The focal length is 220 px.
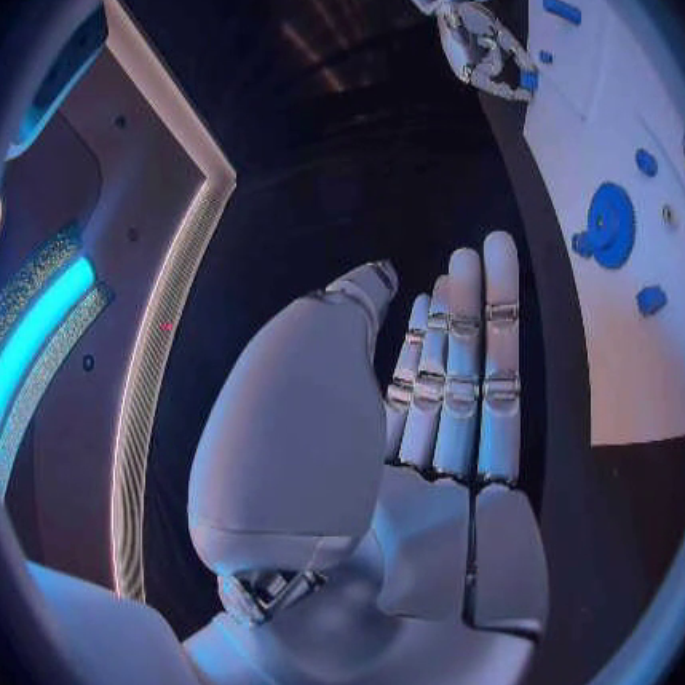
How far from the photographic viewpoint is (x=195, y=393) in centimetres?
96.1

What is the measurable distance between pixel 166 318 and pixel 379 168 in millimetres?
1416

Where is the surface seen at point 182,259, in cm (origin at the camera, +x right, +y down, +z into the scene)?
(-108.3, -43.9, 120.1)

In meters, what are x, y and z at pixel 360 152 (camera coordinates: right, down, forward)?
(0.083, -0.791, 0.959)

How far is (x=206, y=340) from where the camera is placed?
1.022m

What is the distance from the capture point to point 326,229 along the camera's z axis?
2.915 feet

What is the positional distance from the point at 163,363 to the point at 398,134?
1722 millimetres

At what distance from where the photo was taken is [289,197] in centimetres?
107.6

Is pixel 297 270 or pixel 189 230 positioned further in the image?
pixel 189 230

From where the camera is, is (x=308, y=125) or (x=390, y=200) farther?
(x=308, y=125)

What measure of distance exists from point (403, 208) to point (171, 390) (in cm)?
145.2

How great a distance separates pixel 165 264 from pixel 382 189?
4.477ft

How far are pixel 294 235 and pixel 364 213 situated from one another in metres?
0.344

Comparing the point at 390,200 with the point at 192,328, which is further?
the point at 192,328

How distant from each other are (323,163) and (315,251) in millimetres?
524

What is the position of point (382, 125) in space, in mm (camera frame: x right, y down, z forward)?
(212, -975, 967)

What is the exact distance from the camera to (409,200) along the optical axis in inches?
29.87

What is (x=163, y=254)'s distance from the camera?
1.100 meters

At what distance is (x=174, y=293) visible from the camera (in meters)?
1.165

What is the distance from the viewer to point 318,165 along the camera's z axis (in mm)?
1063

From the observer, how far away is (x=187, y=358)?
3.482 feet
